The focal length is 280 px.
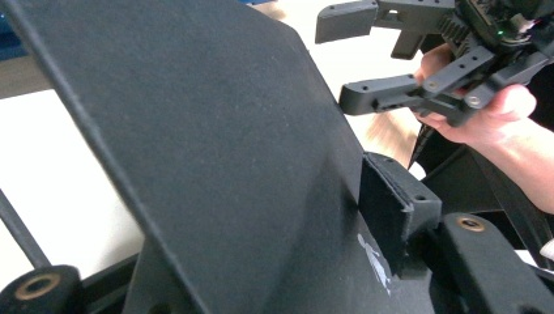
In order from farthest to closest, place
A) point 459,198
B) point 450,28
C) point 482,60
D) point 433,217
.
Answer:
point 459,198, point 450,28, point 482,60, point 433,217

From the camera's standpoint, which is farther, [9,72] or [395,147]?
[395,147]

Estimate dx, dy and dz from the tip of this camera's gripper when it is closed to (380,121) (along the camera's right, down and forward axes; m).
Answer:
(0.093, -0.043, 0.168)

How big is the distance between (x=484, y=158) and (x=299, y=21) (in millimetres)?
294

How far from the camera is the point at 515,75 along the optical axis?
0.15m

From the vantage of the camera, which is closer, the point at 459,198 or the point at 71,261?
the point at 71,261

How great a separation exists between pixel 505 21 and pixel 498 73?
4.5cm

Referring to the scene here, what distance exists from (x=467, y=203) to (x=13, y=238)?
480mm

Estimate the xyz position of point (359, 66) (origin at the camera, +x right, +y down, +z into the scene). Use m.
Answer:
(0.085, -0.094, 0.293)

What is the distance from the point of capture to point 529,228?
0.35 metres

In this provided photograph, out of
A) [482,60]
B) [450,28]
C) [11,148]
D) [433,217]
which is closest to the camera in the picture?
[433,217]

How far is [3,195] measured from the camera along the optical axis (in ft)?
0.29

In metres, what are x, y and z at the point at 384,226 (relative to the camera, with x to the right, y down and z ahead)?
(0.031, 0.020, 0.081)

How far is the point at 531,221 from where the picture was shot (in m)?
0.35

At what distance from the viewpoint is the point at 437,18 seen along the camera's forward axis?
19.0cm

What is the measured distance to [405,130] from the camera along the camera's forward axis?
0.32m

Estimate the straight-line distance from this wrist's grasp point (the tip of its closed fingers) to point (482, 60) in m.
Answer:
0.13

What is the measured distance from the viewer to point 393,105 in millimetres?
167

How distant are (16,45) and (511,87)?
23.0 centimetres

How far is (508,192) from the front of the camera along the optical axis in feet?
1.17

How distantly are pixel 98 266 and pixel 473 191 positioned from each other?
1.477 feet

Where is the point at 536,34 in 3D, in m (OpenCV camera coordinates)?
(0.151, -0.071, 0.164)

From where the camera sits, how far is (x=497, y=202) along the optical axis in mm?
383

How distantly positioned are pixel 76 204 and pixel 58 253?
17 millimetres

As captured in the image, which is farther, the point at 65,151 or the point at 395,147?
the point at 395,147

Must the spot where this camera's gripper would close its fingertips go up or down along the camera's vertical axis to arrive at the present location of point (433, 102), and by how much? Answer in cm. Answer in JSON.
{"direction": "up", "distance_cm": 3.9}

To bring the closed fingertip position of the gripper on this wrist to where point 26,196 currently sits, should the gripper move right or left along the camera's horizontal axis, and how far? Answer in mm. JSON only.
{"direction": "left", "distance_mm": 92}
